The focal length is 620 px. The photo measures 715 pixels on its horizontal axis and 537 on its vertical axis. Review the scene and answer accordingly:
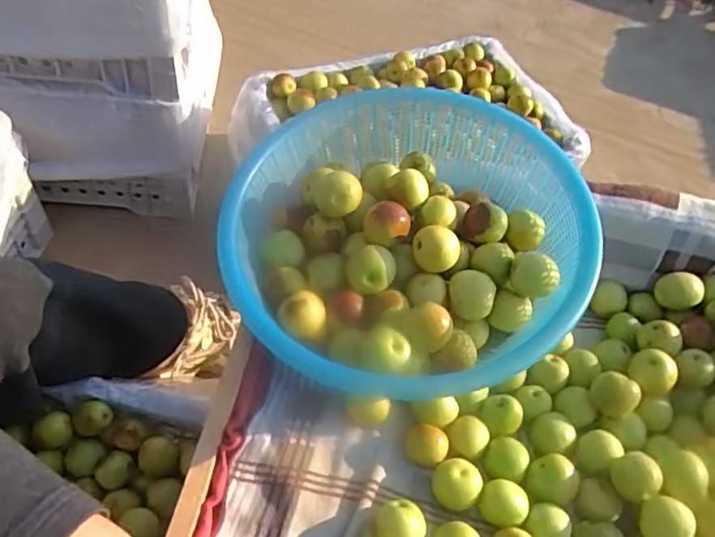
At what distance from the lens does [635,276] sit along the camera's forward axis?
544mm

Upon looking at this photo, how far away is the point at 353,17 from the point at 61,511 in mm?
1223

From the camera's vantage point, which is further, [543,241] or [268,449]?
[543,241]

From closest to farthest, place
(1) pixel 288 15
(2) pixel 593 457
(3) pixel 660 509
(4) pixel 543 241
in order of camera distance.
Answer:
1. (3) pixel 660 509
2. (2) pixel 593 457
3. (4) pixel 543 241
4. (1) pixel 288 15

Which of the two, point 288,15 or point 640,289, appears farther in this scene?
point 288,15

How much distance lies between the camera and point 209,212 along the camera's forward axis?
3.198 ft

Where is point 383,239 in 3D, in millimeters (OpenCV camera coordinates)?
(19, -22, 466)

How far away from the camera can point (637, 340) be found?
50.5 cm

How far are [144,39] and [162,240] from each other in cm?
35.1

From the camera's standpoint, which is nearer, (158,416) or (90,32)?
(158,416)

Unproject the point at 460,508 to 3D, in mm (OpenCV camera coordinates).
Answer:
(71, 166, 427)

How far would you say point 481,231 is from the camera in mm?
485

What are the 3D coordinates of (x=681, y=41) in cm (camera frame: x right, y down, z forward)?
(76.8, -53.7, 146.2)

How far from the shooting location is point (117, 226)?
95.9 centimetres

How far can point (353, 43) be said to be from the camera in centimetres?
130.5

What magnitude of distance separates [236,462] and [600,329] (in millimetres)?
328

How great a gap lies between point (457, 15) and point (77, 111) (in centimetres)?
85.2

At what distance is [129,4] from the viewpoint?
2.179 feet

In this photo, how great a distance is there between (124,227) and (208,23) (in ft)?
1.096

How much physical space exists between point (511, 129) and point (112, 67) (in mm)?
508

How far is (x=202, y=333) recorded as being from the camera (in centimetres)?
75.5

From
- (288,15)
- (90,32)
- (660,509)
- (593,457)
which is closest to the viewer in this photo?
(660,509)

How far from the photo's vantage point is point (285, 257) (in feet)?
1.614
